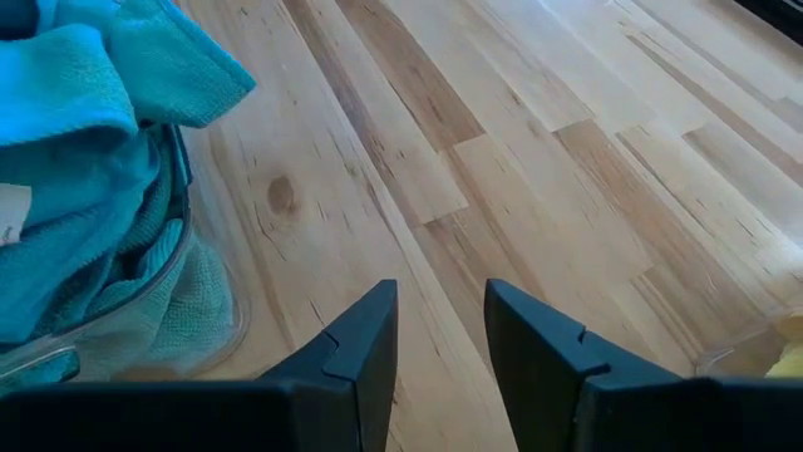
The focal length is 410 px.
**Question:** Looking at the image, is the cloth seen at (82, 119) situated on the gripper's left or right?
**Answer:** Left

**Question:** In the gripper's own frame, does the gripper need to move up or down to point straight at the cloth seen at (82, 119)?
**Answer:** Up

